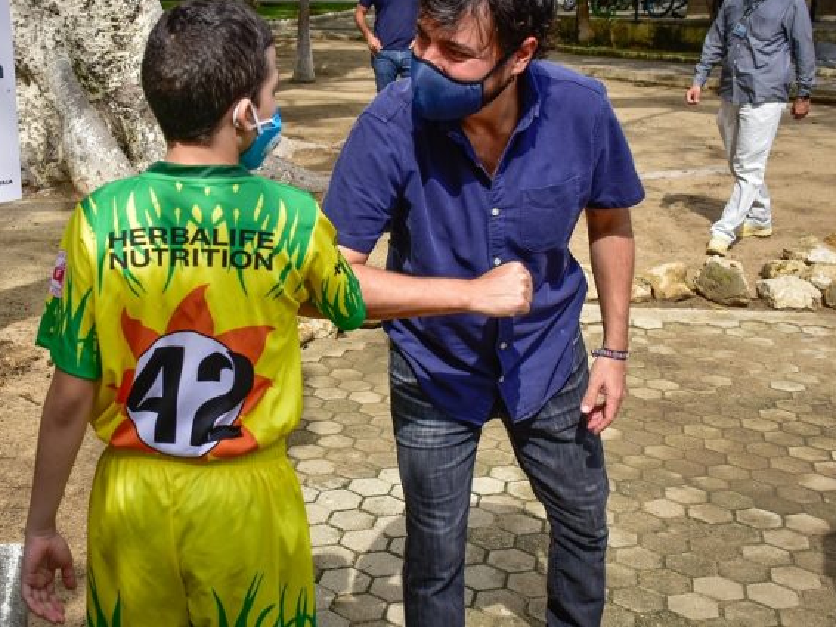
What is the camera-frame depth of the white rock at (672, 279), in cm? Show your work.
Edge pixels: (644, 279), (689, 279)
Real span parallel to the image plane ≈ 25.1 cm
Apparent span = 689 - 644 = 45 px
Focal length ≈ 1170 px
Distance from the camera = focal length · real span / apparent span = 1170 · 25.1 / 45 = 652.6 cm
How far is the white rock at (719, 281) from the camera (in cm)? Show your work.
Edge pixels: (693, 281), (748, 281)
Real span parallel to the image plane ≈ 30.9 cm
Apparent span = 748 - 693 = 55 px
Distance from the camera = focal length · real span / apparent span = 1170 · 30.9 / 55 = 657.3 cm
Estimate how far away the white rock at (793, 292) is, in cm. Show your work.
Edge pixels: (758, 292), (820, 292)
Real span parallel to the image plane ≈ 34.9 cm
Apparent span = 820 - 758 = 62 px
Distance from the camera = focal length · real span / apparent span = 1170 · 34.9 / 62 = 658.6 cm
